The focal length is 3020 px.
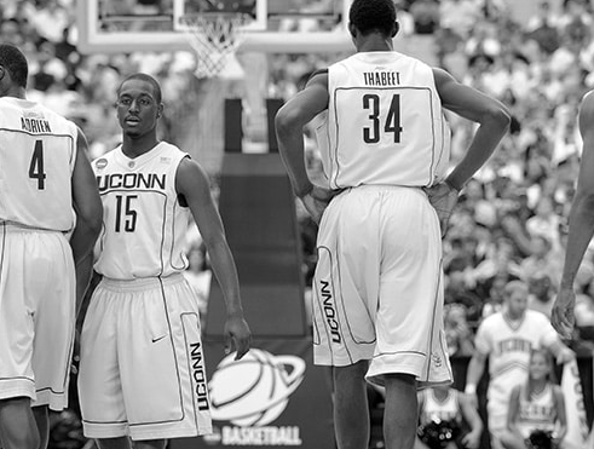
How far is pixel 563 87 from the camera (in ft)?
129

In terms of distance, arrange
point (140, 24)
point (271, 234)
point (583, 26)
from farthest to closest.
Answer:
point (583, 26)
point (140, 24)
point (271, 234)

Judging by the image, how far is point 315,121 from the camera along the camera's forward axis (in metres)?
14.2

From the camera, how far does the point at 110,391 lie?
13.8 m

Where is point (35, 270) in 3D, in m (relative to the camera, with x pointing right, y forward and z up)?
(-1.15, 13.27, -0.20)

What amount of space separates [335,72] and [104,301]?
1.52 m

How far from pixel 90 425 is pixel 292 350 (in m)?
11.7

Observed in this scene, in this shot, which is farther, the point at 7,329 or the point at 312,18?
the point at 312,18

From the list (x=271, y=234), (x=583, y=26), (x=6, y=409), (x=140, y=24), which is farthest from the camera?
(x=583, y=26)

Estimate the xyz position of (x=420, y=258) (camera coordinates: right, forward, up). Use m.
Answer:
(0.56, 13.67, -0.15)

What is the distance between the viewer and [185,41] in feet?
87.4

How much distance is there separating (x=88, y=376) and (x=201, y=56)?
1299 centimetres

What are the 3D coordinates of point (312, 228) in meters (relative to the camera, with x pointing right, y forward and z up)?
(0.17, 33.16, -0.04)

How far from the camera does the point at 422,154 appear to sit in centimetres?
1388

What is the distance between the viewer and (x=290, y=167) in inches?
558

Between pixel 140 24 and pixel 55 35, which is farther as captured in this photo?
pixel 55 35

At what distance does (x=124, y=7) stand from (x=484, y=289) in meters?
5.38

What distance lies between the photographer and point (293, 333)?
84.4 ft

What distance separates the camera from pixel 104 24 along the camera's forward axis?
2747 centimetres

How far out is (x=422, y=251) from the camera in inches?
539

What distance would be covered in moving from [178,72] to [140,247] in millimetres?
31257

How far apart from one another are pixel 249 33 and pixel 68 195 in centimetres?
1330

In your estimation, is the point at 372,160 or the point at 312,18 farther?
the point at 312,18
